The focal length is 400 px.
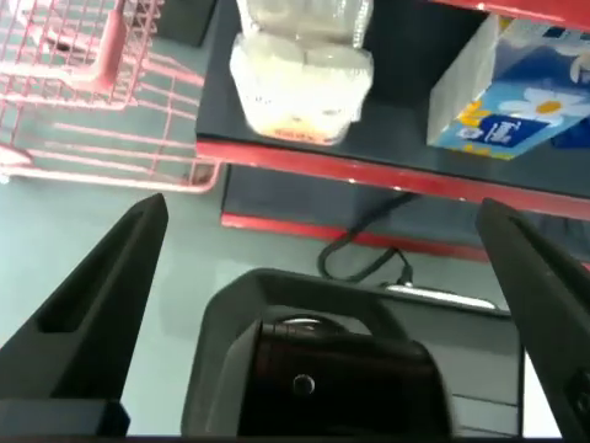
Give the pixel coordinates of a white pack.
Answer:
(302, 74)

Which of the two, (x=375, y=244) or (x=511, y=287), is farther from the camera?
(x=375, y=244)

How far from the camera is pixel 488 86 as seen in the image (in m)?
0.456

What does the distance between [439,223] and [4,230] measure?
115.7cm

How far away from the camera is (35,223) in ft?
3.549

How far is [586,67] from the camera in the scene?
1.360ft

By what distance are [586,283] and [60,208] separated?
122.4 centimetres

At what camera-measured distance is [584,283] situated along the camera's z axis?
9.1 centimetres

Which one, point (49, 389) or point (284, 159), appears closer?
point (49, 389)

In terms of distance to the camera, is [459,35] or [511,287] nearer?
[511,287]

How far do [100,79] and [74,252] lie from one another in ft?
2.593

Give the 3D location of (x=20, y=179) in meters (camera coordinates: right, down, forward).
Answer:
(-0.757, -0.116, 1.093)

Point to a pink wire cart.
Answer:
[37,85]

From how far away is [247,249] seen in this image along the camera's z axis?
1084 millimetres

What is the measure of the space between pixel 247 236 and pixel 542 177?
2.302 feet

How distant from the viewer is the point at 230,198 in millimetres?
1014

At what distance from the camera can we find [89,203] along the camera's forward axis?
1093 mm

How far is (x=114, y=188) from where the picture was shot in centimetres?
109.9

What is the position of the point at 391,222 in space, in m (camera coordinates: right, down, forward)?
(0.242, 0.003, 1.026)
